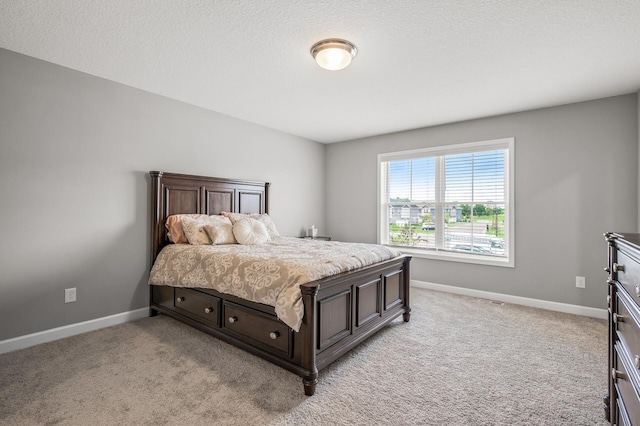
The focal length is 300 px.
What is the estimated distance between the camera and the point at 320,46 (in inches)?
90.7

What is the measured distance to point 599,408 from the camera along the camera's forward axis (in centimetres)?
180

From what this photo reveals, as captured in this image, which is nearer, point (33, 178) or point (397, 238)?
point (33, 178)

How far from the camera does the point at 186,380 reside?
6.87 feet

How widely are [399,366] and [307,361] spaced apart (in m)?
0.78

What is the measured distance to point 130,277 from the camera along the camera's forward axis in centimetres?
323

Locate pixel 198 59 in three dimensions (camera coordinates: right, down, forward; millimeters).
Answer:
(-1040, -1314, 2592)

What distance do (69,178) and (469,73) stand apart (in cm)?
383

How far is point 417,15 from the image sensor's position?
1.98m

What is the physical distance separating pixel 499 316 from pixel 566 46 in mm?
2653

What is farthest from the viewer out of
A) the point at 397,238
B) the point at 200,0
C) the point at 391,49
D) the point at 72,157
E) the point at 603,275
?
the point at 397,238

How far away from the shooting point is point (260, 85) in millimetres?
3115

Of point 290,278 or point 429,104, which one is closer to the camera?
point 290,278

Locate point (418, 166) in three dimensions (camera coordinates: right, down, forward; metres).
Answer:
(1.56, -0.73, 4.79)

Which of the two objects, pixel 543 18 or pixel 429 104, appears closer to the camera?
pixel 543 18

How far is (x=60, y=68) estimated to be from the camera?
2.75 m

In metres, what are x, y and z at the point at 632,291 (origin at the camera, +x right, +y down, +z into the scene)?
(1.20, 0.30, 1.16)

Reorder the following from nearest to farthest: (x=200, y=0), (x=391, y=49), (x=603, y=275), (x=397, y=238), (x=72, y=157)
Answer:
1. (x=200, y=0)
2. (x=391, y=49)
3. (x=72, y=157)
4. (x=603, y=275)
5. (x=397, y=238)

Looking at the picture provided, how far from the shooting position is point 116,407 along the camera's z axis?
1809 millimetres

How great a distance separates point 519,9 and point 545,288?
3.18 m

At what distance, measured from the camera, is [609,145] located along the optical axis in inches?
131

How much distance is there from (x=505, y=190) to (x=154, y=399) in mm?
4334

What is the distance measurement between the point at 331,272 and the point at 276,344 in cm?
65
